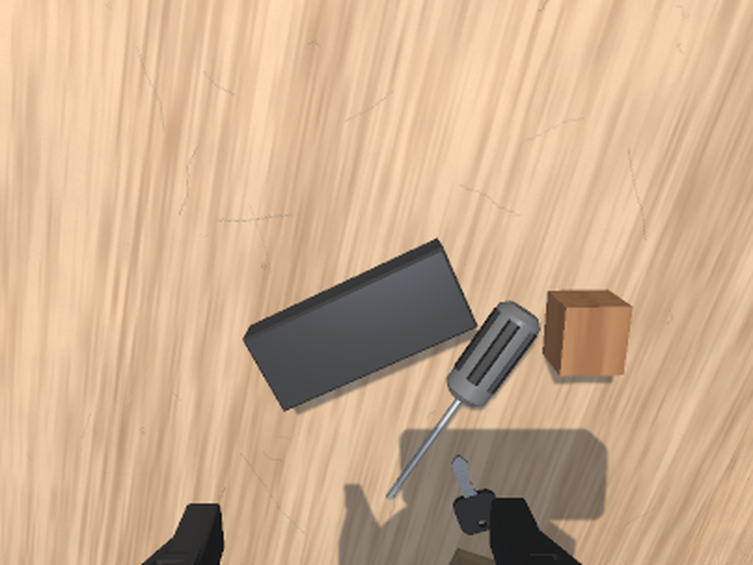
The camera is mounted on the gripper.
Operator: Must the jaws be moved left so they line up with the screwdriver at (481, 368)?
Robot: no
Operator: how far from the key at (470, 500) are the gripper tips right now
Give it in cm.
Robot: 16.8 cm
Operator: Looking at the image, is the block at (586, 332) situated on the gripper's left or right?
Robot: right
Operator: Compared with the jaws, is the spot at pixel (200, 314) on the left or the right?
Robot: left
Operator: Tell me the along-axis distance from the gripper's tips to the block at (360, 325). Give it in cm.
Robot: 11.6 cm
